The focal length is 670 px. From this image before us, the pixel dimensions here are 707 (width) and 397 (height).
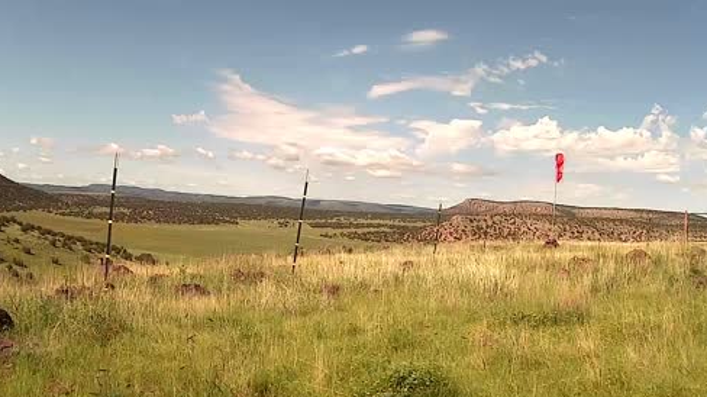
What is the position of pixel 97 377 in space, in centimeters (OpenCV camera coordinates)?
(-253, 177, 651)

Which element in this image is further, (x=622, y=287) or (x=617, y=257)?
(x=617, y=257)

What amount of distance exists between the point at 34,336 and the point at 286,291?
5.18 metres

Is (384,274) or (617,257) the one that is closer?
(384,274)

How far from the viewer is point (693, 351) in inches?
320

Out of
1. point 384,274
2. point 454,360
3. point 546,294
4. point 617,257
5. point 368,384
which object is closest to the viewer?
point 368,384

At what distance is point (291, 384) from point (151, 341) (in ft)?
9.80

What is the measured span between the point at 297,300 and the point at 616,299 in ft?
18.7

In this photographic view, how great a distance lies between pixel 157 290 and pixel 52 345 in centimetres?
573

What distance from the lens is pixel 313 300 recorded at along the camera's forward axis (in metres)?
12.4

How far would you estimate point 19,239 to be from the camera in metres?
32.7

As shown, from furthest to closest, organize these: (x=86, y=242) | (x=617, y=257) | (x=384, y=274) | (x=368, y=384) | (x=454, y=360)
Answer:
(x=86, y=242)
(x=617, y=257)
(x=384, y=274)
(x=454, y=360)
(x=368, y=384)

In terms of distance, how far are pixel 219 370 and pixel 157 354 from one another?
4.47 feet

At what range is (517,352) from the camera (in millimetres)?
8066

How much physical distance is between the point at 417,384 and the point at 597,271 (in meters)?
10.4

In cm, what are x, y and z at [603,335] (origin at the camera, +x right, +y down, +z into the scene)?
(338, 186, 925)

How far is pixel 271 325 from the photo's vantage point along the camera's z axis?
10.2 meters

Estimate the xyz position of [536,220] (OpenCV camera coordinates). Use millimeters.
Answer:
(18644, 2289, 69124)

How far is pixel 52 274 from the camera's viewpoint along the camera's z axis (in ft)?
64.2

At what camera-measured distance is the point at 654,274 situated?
1534cm

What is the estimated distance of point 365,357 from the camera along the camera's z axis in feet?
26.5

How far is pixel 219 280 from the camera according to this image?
17.0m

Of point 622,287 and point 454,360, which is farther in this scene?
point 622,287
